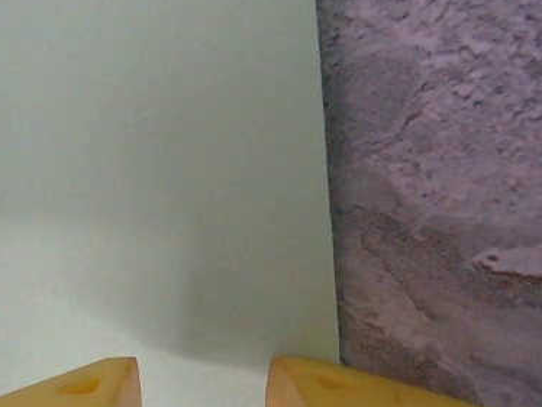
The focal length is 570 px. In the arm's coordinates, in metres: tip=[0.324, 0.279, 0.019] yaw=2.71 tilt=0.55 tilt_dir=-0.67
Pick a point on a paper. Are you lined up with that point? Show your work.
Paper: at (78, 87)
Going straight down, the gripper lands at: (220, 373)
Offset right in the image ≈ -0.024 m
Offset up in the image ≈ 0.047 m
Image right, in the arm's axes = (cos(yaw), sin(yaw)) = (cos(2.71), sin(2.71)) = (-0.908, 0.418)
Image up, in the arm's axes = (-sin(yaw), cos(yaw)) = (-0.418, -0.908)
Move = offset right * image right + offset up * image up = -0.024 * (-0.908, 0.418) + 0.047 * (-0.418, -0.908) = (0.002, -0.053) m
New position = tip + move = (0.324, 0.279) + (0.002, -0.053) = (0.326, 0.226) m
Length of the move = sqrt(0.002^2 + (-0.053)^2) = 0.053 m
Lined up (within 0.02 m)? 0.053 >= 0.02, so no
